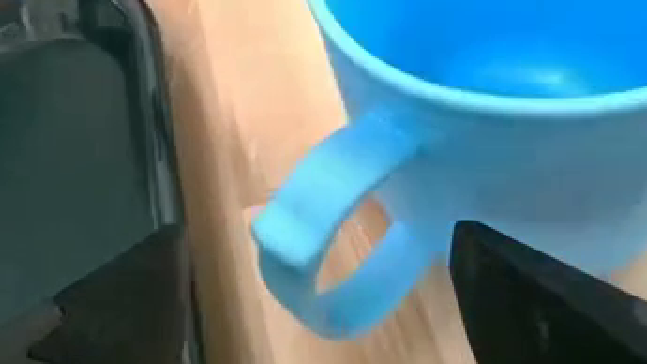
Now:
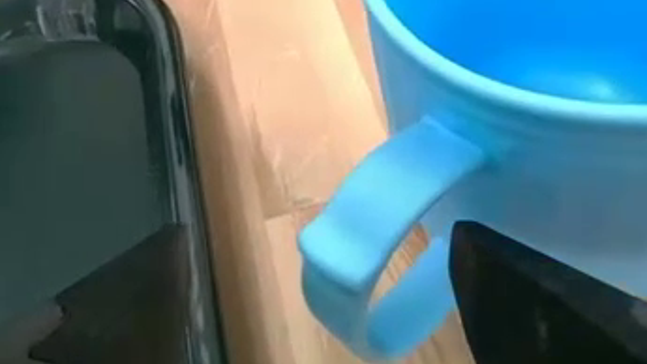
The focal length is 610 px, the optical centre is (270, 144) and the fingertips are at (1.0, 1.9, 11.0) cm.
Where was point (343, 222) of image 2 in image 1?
[289, 209]
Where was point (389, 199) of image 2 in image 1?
[333, 187]
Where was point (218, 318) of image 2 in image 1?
[195, 306]
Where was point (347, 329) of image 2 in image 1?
[303, 307]
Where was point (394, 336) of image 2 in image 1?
[357, 314]
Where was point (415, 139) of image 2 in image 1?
[358, 132]
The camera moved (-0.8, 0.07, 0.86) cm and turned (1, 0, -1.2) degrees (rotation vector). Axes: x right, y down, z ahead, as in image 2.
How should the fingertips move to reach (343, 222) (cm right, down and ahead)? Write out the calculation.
Same point in image 1: (289, 209)
Lens distortion: small
With the camera's turn undone = (289, 209) rotated by (-1, 0, 1.2) degrees = (288, 220)
Disparity in x = 288 - 343 = -55 px
Pixels from centre = 288 - 270 = 18 px
Depth = (focal length × move right - pixels from centre × move ahead) / disparity = (610 × (-0.8) - 18 × 0.86) / (-55) = (-488 - 15.48) / (-55) = -503.48 / (-55) = 9.2 cm
Right of the camera = (x - centre x) × depth / focal length = (343 - 270) × 9.2 / 610 = 1.1 cm
Down from the camera = (y - centre y) × depth / focal length = (222 - 144) × 9.2 / 610 = 1.2 cm
From the fingertips = (right, down, depth) - fingertips = (1.1, 1.2, 9.2) - (1.0, 1.9, 11.0) = (0.1, -0.7, -1.8) cm
If I closed now, would that point be between the fingertips? maybe
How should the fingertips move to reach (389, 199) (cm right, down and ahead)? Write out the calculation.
Same point in image 1: (333, 187)
Lens distortion: small
With the camera's turn undone = (333, 187) rotated by (-1, 0, 1.2) degrees = (332, 199)
Disparity in x = 332 - 389 = -57 px
Pixels from centre = 332 - 270 = 62 px
Depth = (focal length × move right - pixels from centre × move ahead) / disparity = (610 × (-0.8) - 62 × 0.86) / (-57) = (-488 - 53.32) / (-57) = -541.32 / (-57) = 9.5 cm
Right of the camera = (x - centre x) × depth / focal length = (389 - 270) × 9.5 / 610 = 1.9 cm
Down from the camera = (y - centre y) × depth / focal length = (199 - 144) × 9.5 / 610 = 0.9 cm
From the fingertips = (right, down, depth) - fingertips = (1.9, 0.9, 9.5) - (1.0, 1.9, 11.0) = (0.9, -1.0, -1.5) cm
If I closed now, would that point be between the fingertips? maybe
